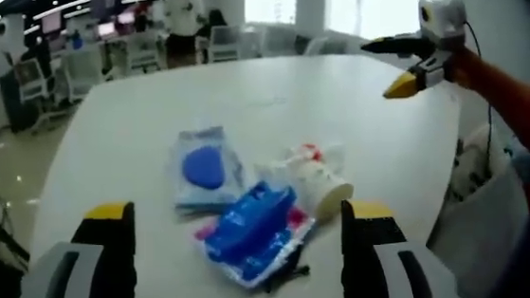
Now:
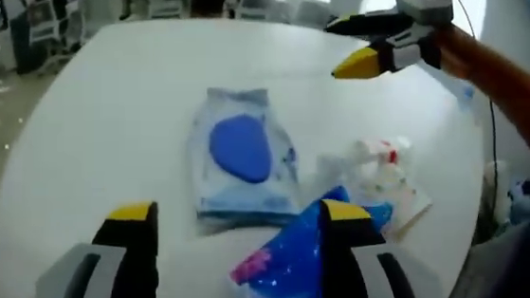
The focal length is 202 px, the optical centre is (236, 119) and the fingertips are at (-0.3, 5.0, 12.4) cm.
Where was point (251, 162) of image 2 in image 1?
[210, 176]
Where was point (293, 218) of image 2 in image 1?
[234, 205]
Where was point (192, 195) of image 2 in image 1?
[169, 202]
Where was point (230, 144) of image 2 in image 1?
[196, 166]
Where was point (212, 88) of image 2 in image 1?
[183, 132]
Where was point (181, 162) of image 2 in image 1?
[164, 183]
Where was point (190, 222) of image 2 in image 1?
[168, 220]
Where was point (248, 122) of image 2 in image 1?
[209, 150]
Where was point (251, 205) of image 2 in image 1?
[208, 200]
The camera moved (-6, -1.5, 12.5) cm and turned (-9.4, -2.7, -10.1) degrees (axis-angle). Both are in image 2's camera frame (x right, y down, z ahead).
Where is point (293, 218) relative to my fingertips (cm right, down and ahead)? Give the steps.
Match in image 1: (234, 205)
Lens distortion: too large to triangulate
Estimated depth ≈ 17.6 cm
Right of the camera ≈ 5.6 cm
Down from the camera ≈ 9.8 cm
Offset = (right, down, depth) - fingertips = (5.6, 9.8, 17.6) - (-0.3, 5.0, 12.4) = (5.9, 4.8, 5.2) cm
Between the fingers? no
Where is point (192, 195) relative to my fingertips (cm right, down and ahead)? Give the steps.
Match in image 1: (169, 202)
Lens distortion: too large to triangulate
Estimated depth ≈ 19.4 cm
Right of the camera ≈ -4.5 cm
Down from the camera ≈ 7.9 cm
Offset = (right, down, depth) - fingertips = (-4.5, 7.9, 19.4) - (-0.3, 5.0, 12.4) = (-4.2, 2.9, 7.0) cm
Between the fingers? no
